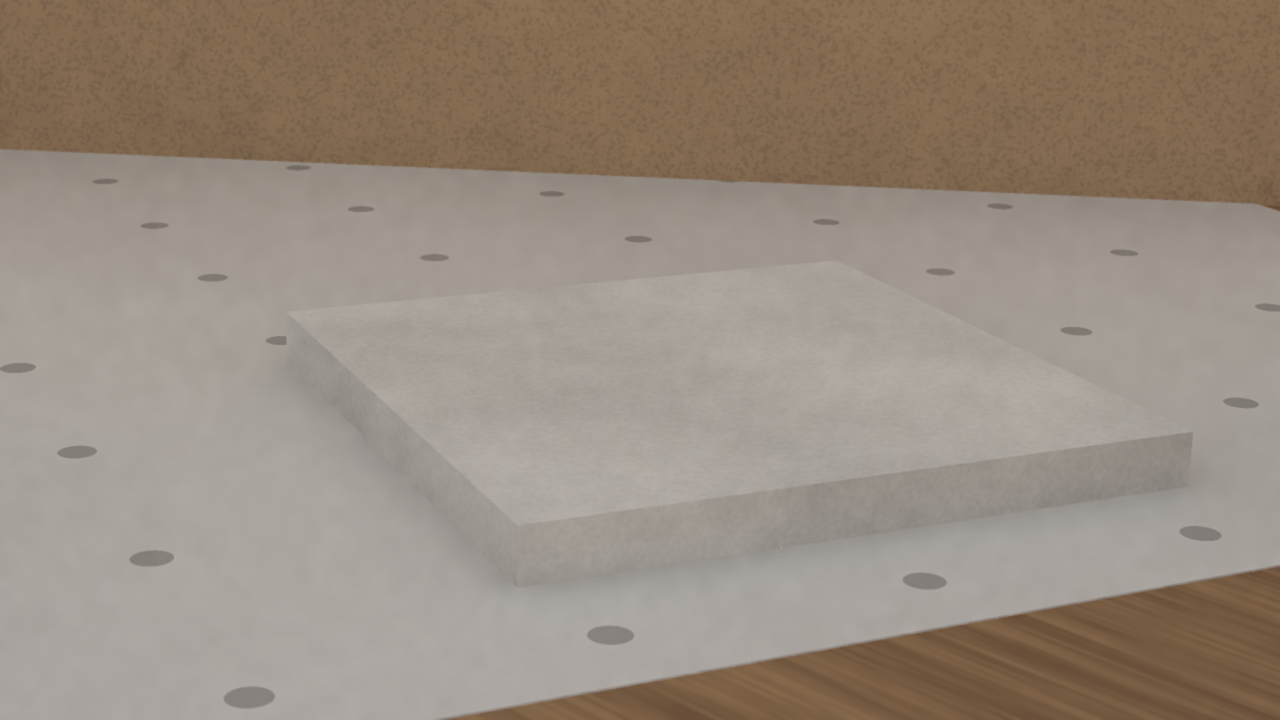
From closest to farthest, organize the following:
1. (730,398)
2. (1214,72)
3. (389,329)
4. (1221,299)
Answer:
(730,398) → (389,329) → (1221,299) → (1214,72)

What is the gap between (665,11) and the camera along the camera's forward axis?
0.467m

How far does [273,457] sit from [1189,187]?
0.239 m

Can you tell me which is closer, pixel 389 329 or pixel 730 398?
pixel 730 398

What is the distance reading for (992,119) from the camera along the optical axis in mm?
467

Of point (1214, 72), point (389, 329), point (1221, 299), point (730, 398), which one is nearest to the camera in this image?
point (730, 398)

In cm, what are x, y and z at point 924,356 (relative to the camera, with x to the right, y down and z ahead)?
(4.2, -0.1, 32.7)

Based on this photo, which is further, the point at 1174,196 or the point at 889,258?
the point at 1174,196

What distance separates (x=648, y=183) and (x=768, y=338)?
5.60 inches

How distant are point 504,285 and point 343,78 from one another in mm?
107

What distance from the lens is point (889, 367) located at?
0.322 m

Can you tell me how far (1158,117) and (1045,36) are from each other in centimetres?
2.9

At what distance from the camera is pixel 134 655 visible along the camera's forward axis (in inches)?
9.45

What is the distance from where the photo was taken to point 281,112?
48.0 centimetres

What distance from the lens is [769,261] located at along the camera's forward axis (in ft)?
1.346

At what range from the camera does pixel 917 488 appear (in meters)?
0.281

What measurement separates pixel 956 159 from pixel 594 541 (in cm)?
22.8

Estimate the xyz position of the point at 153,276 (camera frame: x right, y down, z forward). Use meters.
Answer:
(-0.085, -0.015, 0.389)

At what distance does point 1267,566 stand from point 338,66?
0.262 metres

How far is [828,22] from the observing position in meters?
0.464

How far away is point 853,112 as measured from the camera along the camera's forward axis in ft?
1.539

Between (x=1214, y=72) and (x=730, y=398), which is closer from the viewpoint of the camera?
(x=730, y=398)

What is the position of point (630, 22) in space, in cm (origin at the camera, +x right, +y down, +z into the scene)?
(-0.2, -7.1, 46.8)
